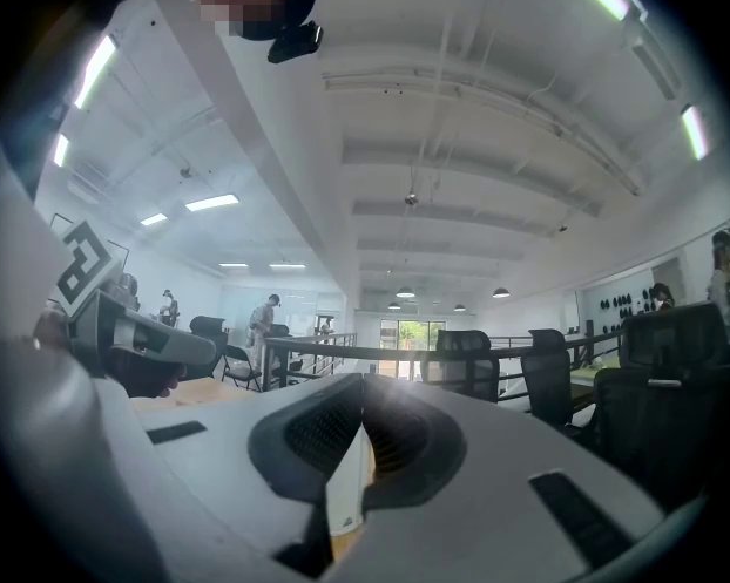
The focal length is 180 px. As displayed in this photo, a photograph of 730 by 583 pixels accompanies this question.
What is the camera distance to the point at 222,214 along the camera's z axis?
3.381 m

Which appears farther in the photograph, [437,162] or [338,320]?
[338,320]

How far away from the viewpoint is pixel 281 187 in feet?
3.958

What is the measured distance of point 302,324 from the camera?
18.471 feet

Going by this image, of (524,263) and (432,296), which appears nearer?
(524,263)

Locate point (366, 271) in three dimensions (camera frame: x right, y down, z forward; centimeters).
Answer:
(6.1, -70.1, 614.9)

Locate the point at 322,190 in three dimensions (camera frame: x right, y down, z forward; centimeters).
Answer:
(-50.6, -118.0, 186.4)

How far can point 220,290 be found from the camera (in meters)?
5.695

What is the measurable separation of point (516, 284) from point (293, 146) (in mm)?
6478

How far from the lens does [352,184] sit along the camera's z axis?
9.818 ft

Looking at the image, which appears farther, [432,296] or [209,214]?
[432,296]

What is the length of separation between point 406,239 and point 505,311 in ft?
13.556

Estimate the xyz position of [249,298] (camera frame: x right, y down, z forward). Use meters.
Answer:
(-4.032, 0.266, 5.548)

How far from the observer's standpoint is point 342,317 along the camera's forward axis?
5.708m

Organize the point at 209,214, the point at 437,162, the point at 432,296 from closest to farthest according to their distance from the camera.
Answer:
the point at 437,162 < the point at 209,214 < the point at 432,296

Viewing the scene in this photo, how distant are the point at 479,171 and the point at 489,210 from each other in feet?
4.579

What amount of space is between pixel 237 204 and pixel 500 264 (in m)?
7.646

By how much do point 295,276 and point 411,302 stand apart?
429.3cm

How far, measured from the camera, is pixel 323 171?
1.786 metres

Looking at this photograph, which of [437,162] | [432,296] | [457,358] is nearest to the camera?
[457,358]

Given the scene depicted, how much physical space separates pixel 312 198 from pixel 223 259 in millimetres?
5725

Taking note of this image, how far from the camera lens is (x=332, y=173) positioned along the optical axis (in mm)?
2100

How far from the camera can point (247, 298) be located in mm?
5546
